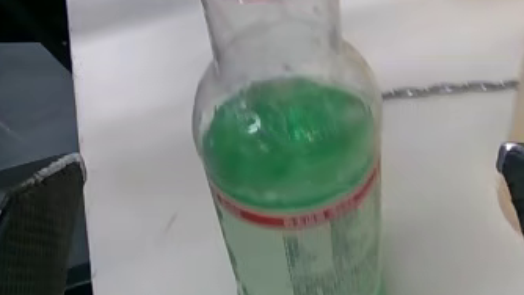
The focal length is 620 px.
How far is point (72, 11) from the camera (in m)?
0.470
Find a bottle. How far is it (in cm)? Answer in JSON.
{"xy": [298, 209], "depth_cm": 18.8}
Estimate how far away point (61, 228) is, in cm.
9.2
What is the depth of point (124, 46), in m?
0.431
